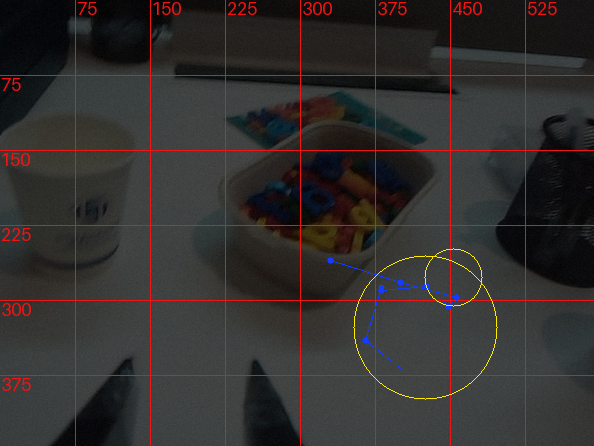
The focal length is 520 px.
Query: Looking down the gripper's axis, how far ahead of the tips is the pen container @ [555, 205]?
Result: Approx. 0.251 m
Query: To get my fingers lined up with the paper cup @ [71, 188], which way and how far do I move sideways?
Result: 0.082 m to the left
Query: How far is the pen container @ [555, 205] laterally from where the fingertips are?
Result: 0.229 m to the right
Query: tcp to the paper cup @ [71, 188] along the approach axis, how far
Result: Approx. 0.171 m
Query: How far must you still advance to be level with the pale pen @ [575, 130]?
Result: Approx. 0.261 m
